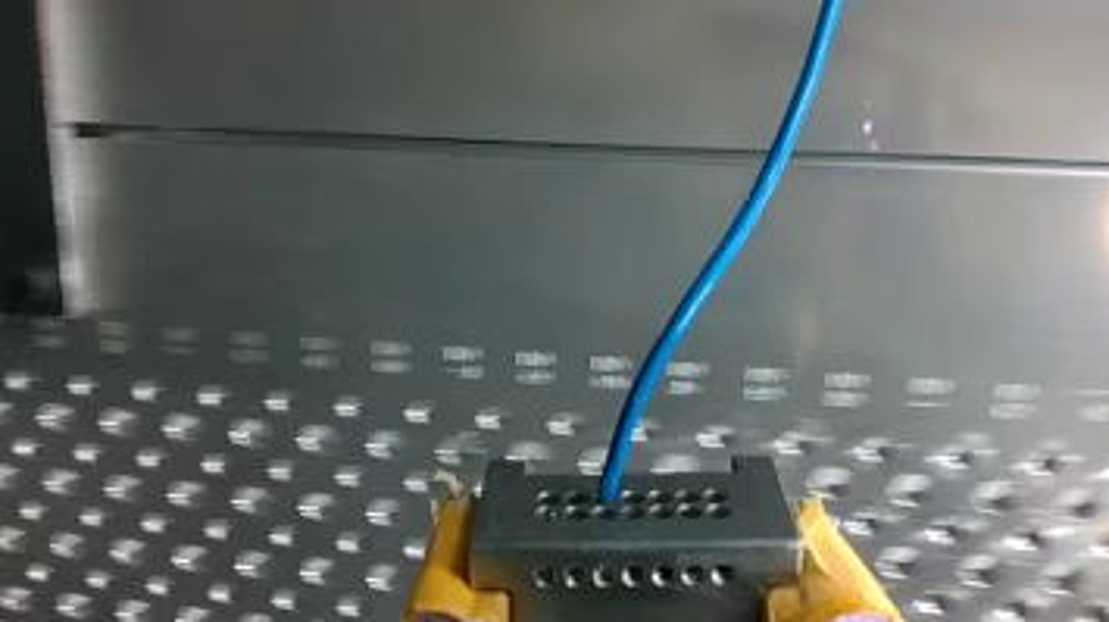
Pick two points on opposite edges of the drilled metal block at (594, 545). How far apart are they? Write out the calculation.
Actual size ≈ 4.1 cm
Endpoints: (473, 545), (798, 545)
Size in pixels = 798 − 473 = 325 px
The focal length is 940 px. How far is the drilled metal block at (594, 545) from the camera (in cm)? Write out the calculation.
Distance = focal length × actual size ÷ size in pixels = 940 × 4.1 ÷ 325 = 11.9 cm
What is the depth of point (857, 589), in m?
0.117
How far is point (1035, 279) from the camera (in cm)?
22.2
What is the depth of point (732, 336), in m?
0.236
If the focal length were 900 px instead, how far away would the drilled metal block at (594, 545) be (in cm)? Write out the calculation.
Distance = focal length × actual size ÷ size in pixels = 900 × 4.1 ÷ 325 = 11.4 cm
